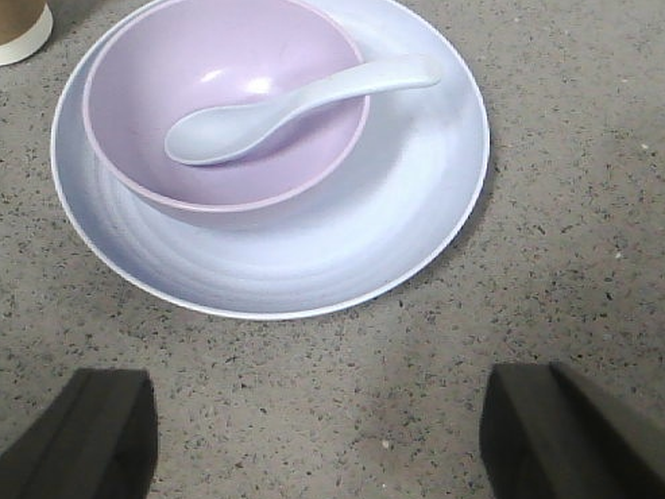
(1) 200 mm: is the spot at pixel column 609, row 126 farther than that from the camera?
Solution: yes
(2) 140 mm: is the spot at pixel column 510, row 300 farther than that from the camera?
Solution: yes
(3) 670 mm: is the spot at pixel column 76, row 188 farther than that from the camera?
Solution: no
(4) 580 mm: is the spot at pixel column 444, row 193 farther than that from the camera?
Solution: no
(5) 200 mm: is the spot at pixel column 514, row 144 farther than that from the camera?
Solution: yes
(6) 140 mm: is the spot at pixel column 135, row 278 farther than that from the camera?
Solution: yes
